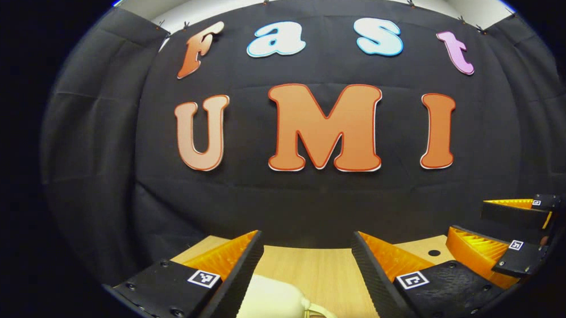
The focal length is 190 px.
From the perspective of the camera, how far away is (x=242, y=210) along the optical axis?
707 mm

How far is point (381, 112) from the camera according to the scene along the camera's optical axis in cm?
52.4

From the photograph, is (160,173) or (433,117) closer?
(433,117)

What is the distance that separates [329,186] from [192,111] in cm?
64.4

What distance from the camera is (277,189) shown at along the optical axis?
657mm

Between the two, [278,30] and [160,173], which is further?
[160,173]

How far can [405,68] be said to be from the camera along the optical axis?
47.7cm

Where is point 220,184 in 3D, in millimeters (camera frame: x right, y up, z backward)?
(-258, -116, -704)

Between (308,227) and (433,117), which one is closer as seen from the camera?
(433,117)

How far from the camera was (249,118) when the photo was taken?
0.631 meters

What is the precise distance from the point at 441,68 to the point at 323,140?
628mm

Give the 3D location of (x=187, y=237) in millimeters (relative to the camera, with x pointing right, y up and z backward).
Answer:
(-550, -489, -826)

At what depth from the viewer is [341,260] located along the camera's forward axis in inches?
26.80

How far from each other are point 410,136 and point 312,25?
61.2 centimetres

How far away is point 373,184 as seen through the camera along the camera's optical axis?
0.572 m

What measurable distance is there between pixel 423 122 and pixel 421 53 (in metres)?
0.343

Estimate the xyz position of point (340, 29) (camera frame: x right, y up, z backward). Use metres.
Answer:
(0.195, 0.567, -0.506)

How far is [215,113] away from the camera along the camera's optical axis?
0.653 metres

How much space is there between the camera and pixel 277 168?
63.3 cm

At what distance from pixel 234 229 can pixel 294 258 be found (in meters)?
0.304

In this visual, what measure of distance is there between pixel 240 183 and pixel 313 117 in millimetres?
387
